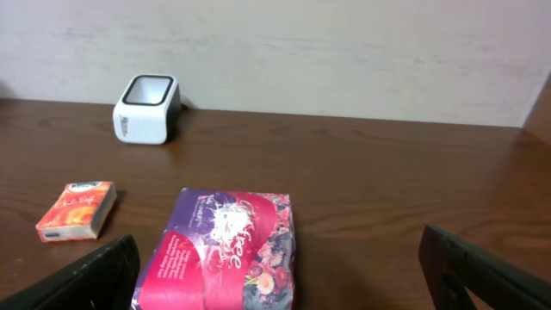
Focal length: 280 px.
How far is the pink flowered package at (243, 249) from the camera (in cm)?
23.2
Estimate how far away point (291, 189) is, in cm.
38.9
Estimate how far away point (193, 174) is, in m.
0.407
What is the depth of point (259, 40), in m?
0.519
